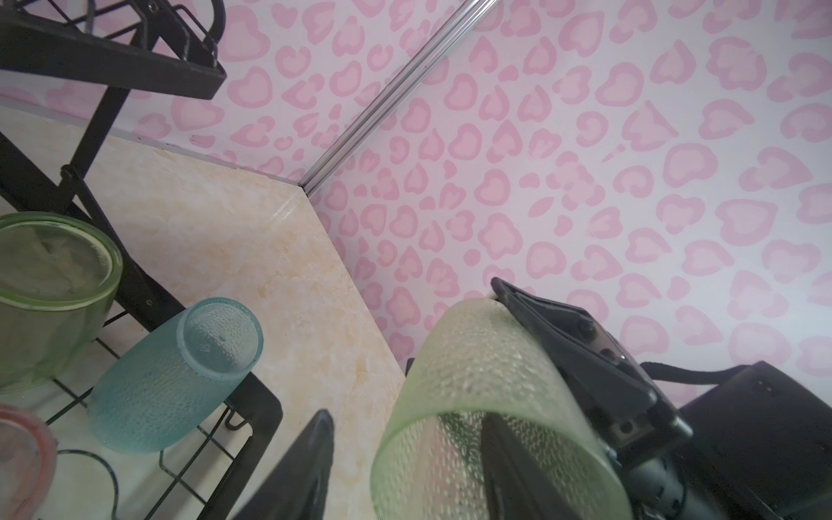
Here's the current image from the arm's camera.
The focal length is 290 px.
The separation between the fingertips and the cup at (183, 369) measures sixteen centimetres.
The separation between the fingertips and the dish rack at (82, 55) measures seventeen centimetres.
